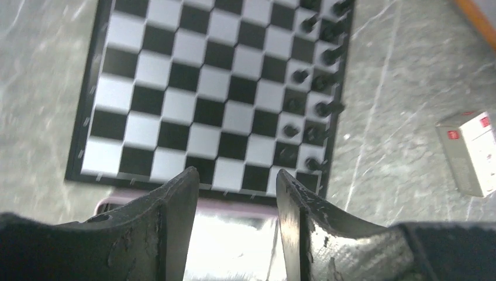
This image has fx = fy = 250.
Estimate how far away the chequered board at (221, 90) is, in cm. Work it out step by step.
Actual size ~ 25.5 cm
Edges: (98, 79), (329, 101)
Size in pixels = sqrt((329 - 98)**2 + (101 - 79)**2) = 232 px
Depth = focal length * actual size / size in pixels = 250 * 25.5 / 232 = 27.5 cm
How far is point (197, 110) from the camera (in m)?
0.270
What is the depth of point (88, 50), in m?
0.245
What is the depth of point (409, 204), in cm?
36.1
